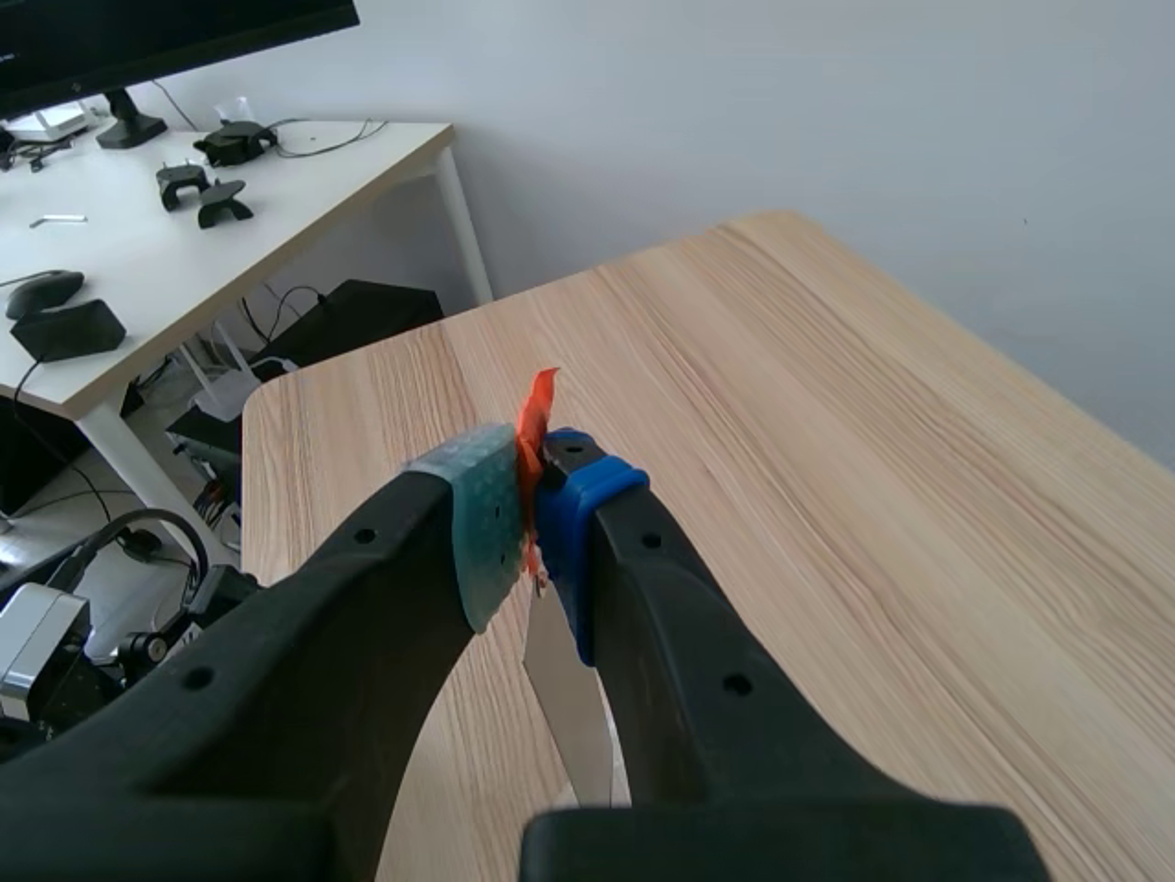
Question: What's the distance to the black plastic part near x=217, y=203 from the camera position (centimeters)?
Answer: 98.6 cm or so.

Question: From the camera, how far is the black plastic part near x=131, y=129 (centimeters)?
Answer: It's about 131.4 cm away.

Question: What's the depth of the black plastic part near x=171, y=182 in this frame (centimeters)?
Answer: That's 105.5 cm.

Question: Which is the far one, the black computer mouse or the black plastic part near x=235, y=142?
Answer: It would be the black plastic part.

